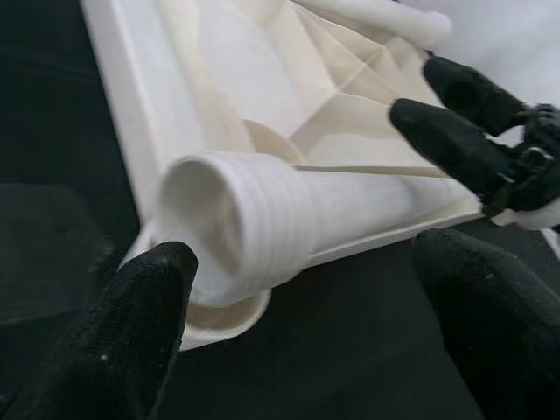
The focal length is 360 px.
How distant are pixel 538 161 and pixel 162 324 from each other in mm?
212

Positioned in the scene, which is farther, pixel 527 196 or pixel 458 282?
pixel 527 196

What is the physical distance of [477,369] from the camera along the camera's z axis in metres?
0.070

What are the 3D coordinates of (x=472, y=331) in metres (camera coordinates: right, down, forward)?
(0.039, 0.024, 0.071)

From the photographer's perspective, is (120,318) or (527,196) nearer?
(120,318)

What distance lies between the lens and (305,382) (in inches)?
8.30

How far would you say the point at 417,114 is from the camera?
196mm

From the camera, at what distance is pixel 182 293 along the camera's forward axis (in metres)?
0.085

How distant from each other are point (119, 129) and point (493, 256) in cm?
18.9

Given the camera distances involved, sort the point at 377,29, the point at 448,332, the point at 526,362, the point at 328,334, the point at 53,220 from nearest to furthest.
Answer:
1. the point at 526,362
2. the point at 448,332
3. the point at 53,220
4. the point at 328,334
5. the point at 377,29

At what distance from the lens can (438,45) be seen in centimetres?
53.5

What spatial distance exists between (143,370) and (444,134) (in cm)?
18.2

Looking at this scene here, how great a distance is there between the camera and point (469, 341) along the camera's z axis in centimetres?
7.2

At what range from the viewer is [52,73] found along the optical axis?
0.185m

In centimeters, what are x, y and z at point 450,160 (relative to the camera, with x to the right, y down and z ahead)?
(9.3, -2.9, 19.1)

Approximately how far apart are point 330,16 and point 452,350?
0.392 meters

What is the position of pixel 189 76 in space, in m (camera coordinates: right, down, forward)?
(-0.055, -0.084, 0.215)

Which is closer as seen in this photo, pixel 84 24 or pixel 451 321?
pixel 451 321

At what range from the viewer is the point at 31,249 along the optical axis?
0.153 meters

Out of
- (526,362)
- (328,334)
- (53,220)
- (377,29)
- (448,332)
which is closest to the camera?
(526,362)

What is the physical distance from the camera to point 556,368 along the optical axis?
0.172 ft

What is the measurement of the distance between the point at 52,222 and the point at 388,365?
233 mm

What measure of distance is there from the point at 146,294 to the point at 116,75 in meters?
0.167
